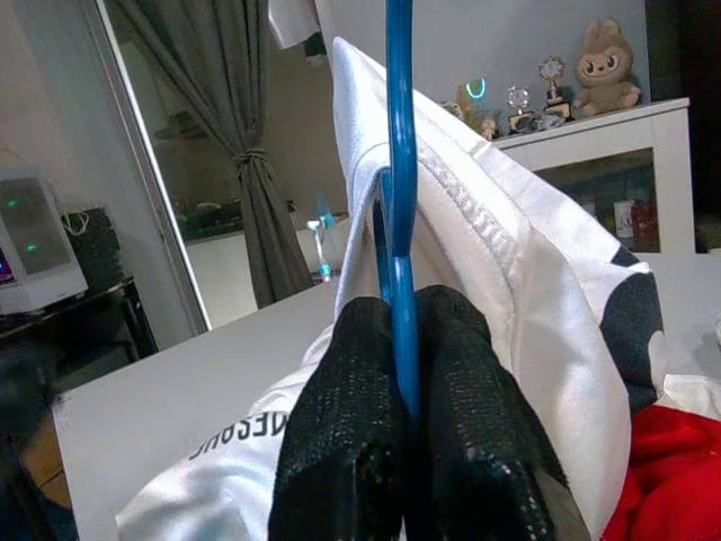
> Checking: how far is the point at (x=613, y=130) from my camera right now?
Approximately 91.4 cm.
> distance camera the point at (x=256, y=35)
It's 136.5 cm away.
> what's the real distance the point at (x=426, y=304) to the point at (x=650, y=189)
It comes to 104.1 cm.
